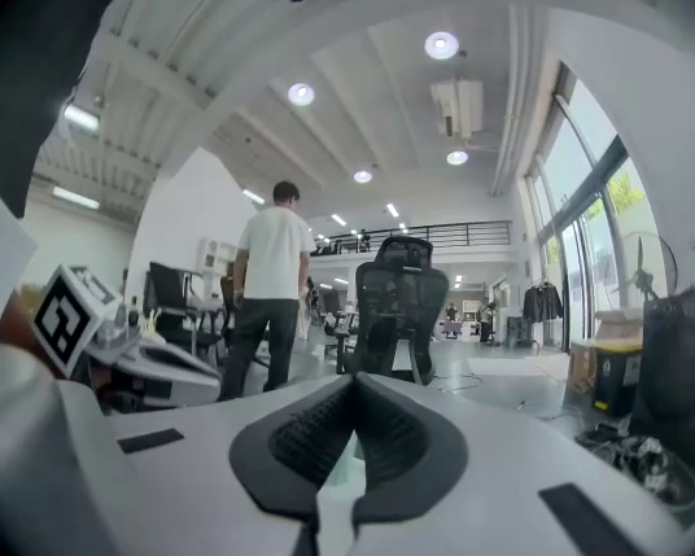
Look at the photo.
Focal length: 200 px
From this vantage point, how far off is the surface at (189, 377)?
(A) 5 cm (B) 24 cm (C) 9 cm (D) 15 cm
D

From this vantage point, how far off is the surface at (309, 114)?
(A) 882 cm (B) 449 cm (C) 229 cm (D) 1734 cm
B

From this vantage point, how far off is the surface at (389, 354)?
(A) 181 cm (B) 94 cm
B

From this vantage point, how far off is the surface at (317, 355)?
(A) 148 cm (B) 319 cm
B

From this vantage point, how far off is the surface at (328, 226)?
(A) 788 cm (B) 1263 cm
A

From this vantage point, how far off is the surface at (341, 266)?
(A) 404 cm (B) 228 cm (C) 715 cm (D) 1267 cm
C

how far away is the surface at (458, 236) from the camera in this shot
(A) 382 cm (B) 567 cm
B

